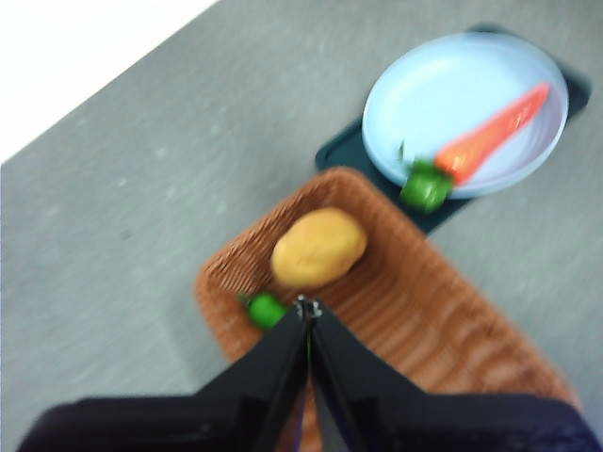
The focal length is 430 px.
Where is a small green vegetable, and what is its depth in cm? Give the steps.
Position in the image: (265, 308)
Opposite edges: (249, 316), (273, 294)
Size in pixels = √((273 - 249)² + (316 - 294)²) = 33 px
True size ≈ 3.0 cm
Distance from the camera = focal length × true size / size in pixels = 430 × 3.0 / 33 = 39.1 cm
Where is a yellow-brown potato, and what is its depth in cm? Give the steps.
Position in the image: (323, 244)
Opposite edges: (286, 284), (350, 215)
Size in pixels = √((350 - 286)² + (284 - 215)²) = 94 px
True size ≈ 8.9 cm
Distance from the camera = focal length × true size / size in pixels = 430 × 8.9 / 94 = 40.7 cm
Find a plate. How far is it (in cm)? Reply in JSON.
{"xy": [443, 88], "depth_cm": 50.8}
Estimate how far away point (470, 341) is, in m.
0.354
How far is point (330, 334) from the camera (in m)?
0.104
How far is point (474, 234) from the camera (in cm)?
42.5
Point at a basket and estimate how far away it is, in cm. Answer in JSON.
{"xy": [402, 298], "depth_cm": 40.7}
